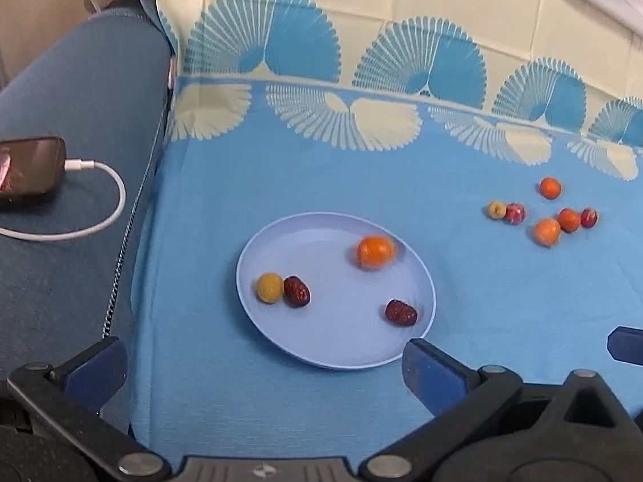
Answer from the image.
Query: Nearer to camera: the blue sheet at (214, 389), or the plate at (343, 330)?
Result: The blue sheet.
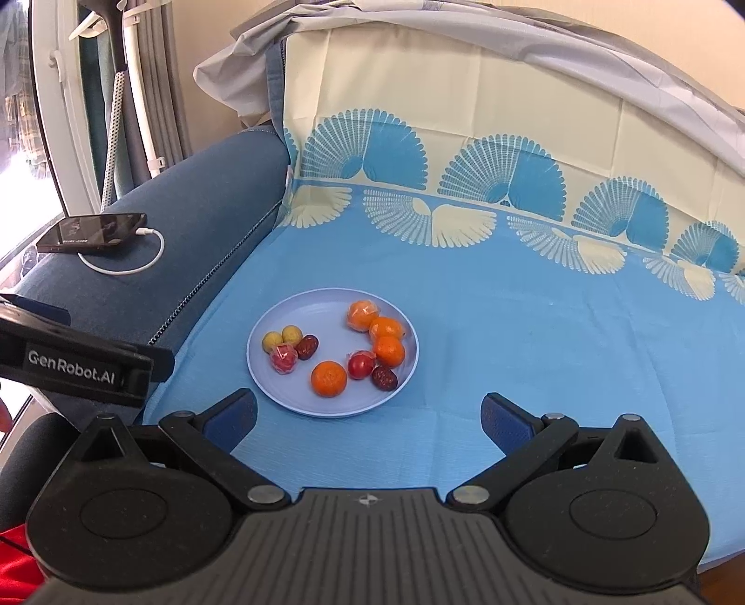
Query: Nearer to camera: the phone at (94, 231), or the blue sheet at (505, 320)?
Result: The phone.
